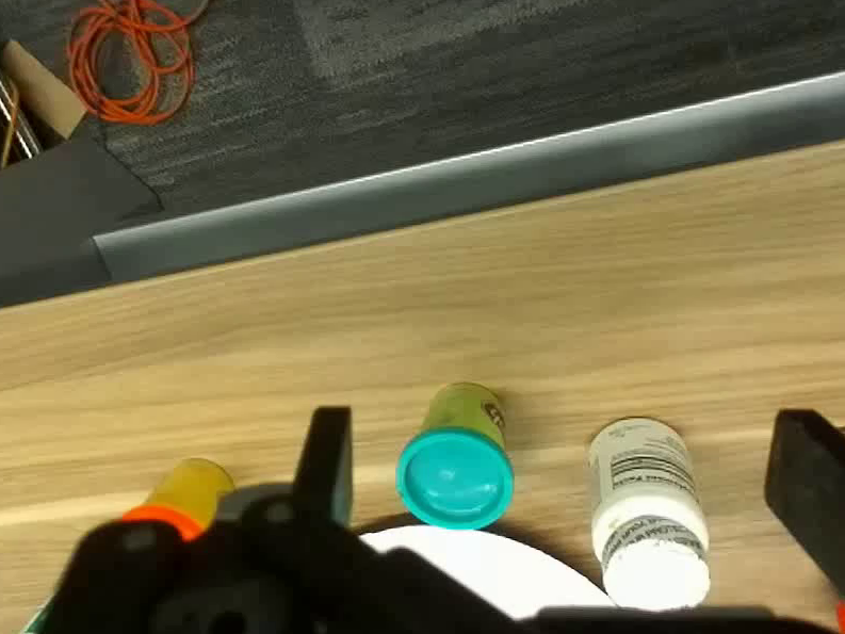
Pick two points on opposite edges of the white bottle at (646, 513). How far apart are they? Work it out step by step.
Actual span: about 4.2 cm
Edge pixels: (594, 515), (702, 512)
Span in pixels = sqrt((702 - 594)^2 + (515 - 512)^2) = 108 px
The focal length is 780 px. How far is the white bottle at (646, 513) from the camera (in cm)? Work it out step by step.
Distance from the camera = focal length * actual span / span in pixels = 780 * 4.2 / 108 = 30.3 cm
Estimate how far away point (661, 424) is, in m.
0.363
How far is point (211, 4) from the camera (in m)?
1.335
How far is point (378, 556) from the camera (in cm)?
9.7
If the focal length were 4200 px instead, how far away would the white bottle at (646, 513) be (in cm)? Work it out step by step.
Distance from the camera = focal length * actual span / span in pixels = 4200 * 4.2 / 108 = 163.3 cm
